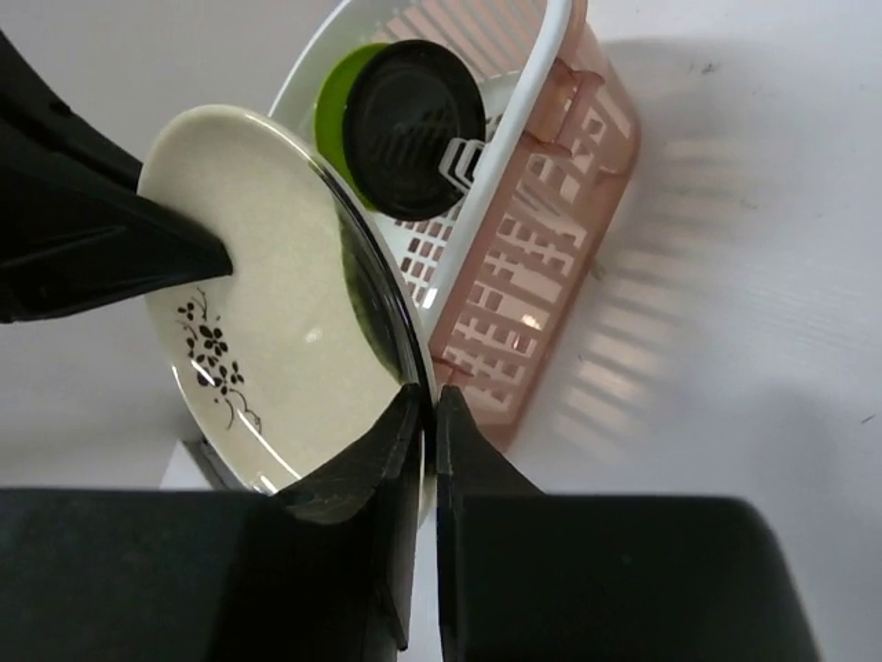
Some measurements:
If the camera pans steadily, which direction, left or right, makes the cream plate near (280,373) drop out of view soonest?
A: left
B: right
B
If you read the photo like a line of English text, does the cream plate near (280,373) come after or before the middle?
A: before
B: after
A
